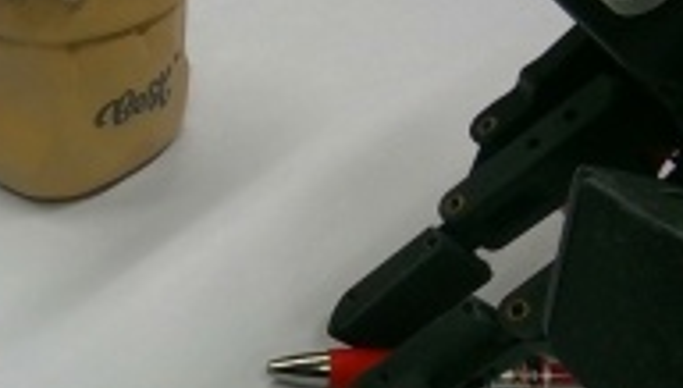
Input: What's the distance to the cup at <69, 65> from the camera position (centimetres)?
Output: 22.1
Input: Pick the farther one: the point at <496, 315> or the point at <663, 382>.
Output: point at <496, 315>
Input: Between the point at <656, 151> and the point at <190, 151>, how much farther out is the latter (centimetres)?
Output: 8.8
